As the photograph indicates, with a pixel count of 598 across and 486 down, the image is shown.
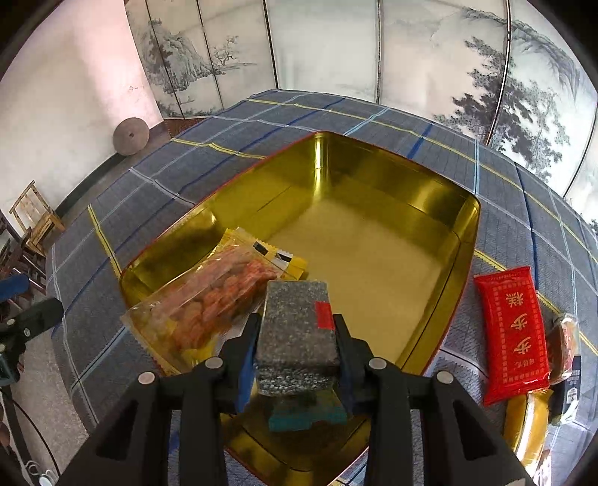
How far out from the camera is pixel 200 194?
9.78 inches

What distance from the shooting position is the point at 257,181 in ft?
0.624

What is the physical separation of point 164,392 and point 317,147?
9.39 inches

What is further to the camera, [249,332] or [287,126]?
[287,126]

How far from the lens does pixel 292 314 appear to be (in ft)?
0.356

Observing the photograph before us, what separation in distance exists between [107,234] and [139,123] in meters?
2.707

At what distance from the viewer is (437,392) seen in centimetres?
5.7

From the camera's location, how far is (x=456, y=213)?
16.8 centimetres

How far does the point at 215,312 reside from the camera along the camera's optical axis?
0.384 ft

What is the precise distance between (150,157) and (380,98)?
897mm

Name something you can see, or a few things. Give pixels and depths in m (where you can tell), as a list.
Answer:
- gold tin (411, 187): 0.189 m
- red packet (512, 333)
- teal packet (307, 415): 0.095 m
- brown snack pack (566, 340)
- grey speckled snack block (297, 329): 0.103 m

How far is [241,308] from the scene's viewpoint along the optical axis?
0.424 feet

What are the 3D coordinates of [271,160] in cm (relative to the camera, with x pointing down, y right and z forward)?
(-8.7, -2.0, 18.9)

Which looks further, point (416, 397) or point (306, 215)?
point (306, 215)

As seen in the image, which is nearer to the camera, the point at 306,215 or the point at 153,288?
the point at 153,288

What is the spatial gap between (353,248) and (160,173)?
1.017 ft

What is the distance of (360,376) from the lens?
0.072 m

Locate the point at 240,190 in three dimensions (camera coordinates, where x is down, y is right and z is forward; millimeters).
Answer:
(-57, -44, 181)
